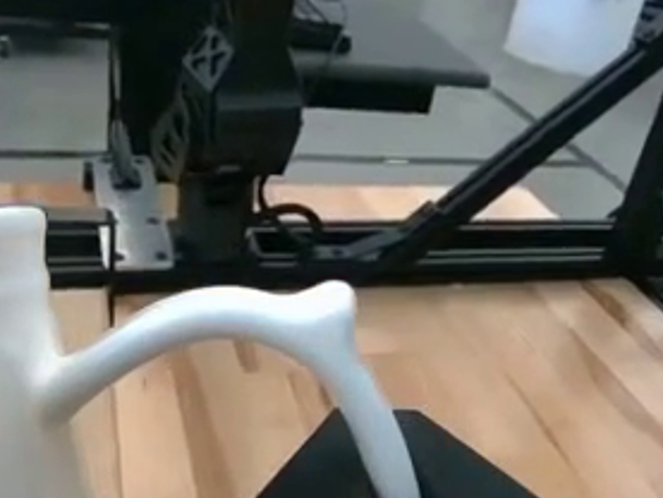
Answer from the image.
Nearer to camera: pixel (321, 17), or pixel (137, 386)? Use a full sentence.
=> In the depth comparison of pixel (321, 17) and pixel (137, 386), the closer one is pixel (137, 386).
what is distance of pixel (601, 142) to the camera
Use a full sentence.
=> From the look of it, pixel (601, 142) is 3.803 m from the camera.
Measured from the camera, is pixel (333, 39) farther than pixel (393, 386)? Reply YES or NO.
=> YES
